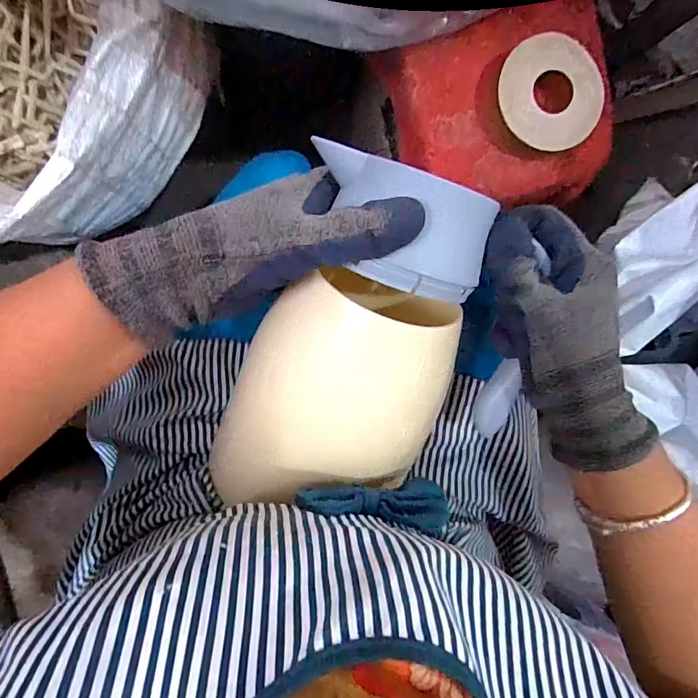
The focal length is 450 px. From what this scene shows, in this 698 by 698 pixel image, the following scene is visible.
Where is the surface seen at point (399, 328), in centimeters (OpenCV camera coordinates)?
(2.8, -1.1, 25.3)

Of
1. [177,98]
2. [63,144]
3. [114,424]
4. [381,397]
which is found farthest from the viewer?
[177,98]

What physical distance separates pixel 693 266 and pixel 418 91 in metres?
0.305

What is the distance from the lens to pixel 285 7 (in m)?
0.323

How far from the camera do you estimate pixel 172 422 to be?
0.367 meters

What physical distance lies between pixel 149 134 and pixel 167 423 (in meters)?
0.259

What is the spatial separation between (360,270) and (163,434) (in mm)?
234

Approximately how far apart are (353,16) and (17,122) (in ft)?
1.099

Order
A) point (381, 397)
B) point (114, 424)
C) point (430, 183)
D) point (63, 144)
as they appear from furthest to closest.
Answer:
point (114, 424) → point (63, 144) → point (381, 397) → point (430, 183)

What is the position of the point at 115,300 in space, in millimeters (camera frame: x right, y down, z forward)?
(-106, -22, 206)

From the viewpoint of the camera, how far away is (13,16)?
1.336 feet

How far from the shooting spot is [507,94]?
403mm

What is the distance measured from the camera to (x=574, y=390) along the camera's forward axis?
254 millimetres

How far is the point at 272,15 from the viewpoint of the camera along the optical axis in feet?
1.058

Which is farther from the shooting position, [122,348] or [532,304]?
[532,304]

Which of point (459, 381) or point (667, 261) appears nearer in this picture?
point (459, 381)

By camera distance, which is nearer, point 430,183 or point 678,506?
point 430,183

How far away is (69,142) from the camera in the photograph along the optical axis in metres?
0.337

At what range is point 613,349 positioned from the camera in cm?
25.0

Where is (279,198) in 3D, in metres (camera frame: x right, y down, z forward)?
(-0.035, -0.075, 0.227)

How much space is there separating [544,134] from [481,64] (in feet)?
0.300

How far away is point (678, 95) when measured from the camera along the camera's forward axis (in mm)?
837

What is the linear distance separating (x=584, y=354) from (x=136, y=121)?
1.278ft
